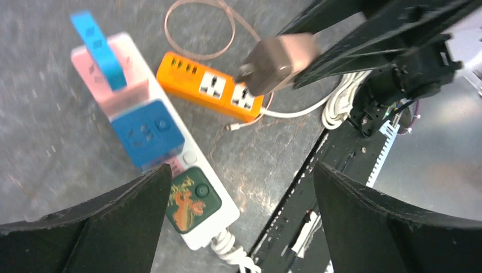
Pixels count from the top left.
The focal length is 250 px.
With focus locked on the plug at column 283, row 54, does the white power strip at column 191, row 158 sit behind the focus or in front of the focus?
Behind the focus
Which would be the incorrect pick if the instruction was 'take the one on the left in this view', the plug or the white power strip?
The plug
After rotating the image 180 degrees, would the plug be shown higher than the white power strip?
No
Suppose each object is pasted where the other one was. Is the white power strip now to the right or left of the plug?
Right
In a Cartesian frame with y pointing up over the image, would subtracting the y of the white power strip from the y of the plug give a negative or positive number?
Positive
